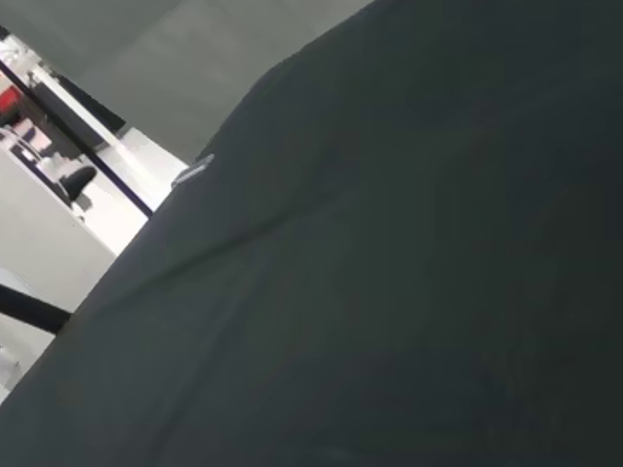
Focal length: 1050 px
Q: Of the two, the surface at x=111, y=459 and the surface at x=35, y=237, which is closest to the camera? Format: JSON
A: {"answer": "surface at x=111, y=459"}
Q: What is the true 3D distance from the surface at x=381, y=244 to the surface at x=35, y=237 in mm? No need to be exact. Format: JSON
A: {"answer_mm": 2540}
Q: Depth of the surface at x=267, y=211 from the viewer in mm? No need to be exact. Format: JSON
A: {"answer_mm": 650}
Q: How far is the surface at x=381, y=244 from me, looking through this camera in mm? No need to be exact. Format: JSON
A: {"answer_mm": 485}
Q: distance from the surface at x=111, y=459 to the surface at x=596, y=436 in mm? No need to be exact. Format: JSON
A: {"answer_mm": 295}
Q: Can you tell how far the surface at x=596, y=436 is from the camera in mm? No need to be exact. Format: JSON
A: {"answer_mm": 283}
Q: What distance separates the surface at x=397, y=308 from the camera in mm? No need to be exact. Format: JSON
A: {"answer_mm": 425}
